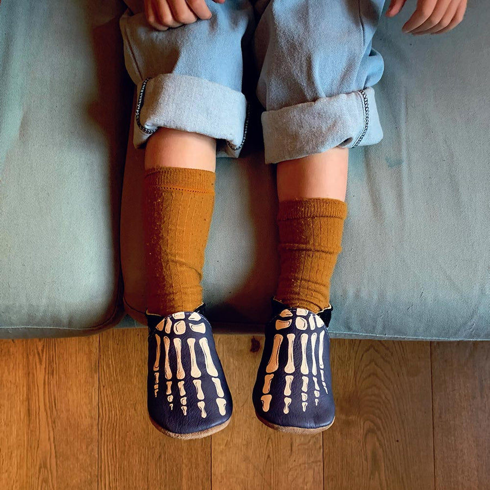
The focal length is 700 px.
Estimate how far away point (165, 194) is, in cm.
66.4
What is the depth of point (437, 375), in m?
0.89
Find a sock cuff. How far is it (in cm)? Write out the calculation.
Location: (312, 208)
Endpoints: (279, 209), (347, 207)
Size in pixels = √((347 − 279)² + (209 − 207)²) = 68 px
Actual size ≈ 6.5 cm
Distance = focal length × actual size / size in pixels = 700 × 6.5 / 68 = 66.9 cm
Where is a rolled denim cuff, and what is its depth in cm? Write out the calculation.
Location: (322, 126)
Endpoints: (264, 139), (377, 112)
Size in pixels = √((377 − 264)² + (139 − 112)²) = 116 px
Actual size ≈ 11.0 cm
Distance = focal length × actual size / size in pixels = 700 × 11.0 / 116 = 66.4 cm
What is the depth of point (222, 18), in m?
0.69
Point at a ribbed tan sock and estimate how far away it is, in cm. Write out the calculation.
Location: (176, 235)
Endpoints: (170, 313), (180, 167)
Size in pixels = √((180 − 170)² + (313 − 167)²) = 146 px
Actual size ≈ 13.8 cm
Distance = focal length × actual size / size in pixels = 700 × 13.8 / 146 = 66.2 cm
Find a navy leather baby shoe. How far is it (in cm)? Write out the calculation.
Location: (295, 372)
Endpoints: (294, 433), (296, 307)
Size in pixels = √((296 − 294)² + (433 − 307)²) = 126 px
Actual size ≈ 11.5 cm
Distance = focal length × actual size / size in pixels = 700 × 11.5 / 126 = 63.9 cm
